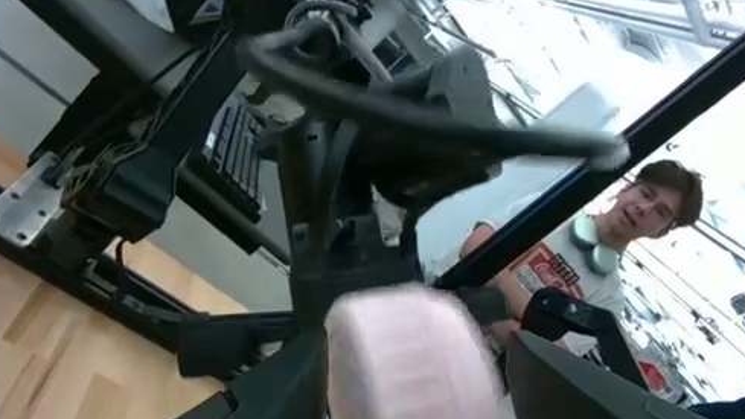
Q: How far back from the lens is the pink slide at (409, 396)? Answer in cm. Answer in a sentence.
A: The range from the camera to the pink slide at (409, 396) is 8.8 cm.
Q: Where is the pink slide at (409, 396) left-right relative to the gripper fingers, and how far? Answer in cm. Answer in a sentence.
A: To be in line with the pink slide at (409, 396), the fingertips should slide 0.4 cm left.
